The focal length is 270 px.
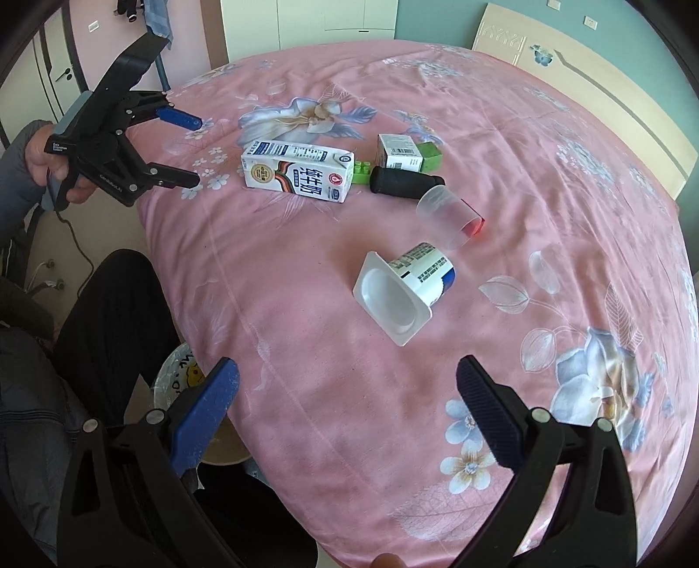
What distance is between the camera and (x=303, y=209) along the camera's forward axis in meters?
0.28

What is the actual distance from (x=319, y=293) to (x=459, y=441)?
166 mm

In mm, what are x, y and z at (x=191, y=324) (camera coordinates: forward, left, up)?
(239, 158, -39)

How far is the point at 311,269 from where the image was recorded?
0.23 m

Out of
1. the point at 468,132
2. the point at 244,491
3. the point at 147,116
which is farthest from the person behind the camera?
the point at 468,132

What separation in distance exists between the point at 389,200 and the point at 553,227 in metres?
0.25

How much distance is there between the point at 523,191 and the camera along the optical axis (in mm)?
319

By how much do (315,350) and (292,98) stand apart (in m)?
0.50

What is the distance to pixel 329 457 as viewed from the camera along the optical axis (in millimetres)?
169

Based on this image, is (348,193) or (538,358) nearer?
(538,358)

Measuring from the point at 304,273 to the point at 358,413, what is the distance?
0.12 metres

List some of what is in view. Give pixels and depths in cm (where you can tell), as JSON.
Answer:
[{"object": "black cylinder", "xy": [406, 184], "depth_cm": 27.5}, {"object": "white yogurt cup", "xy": [402, 292], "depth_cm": 18.4}, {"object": "white milk carton", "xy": [299, 171], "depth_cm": 25.7}, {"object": "clear plastic cup", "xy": [450, 214]}, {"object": "lined waste bin", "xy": [181, 375], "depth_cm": 46.0}, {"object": "green toy brick", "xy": [362, 171], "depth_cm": 29.4}]

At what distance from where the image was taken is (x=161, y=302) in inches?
18.03

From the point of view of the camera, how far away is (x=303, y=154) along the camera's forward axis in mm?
257

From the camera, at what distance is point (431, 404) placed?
180 millimetres

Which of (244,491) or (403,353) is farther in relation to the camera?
(244,491)

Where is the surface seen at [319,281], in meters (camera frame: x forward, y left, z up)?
(0.229, 0.023, 0.004)

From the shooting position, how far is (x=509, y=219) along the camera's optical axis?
288 millimetres
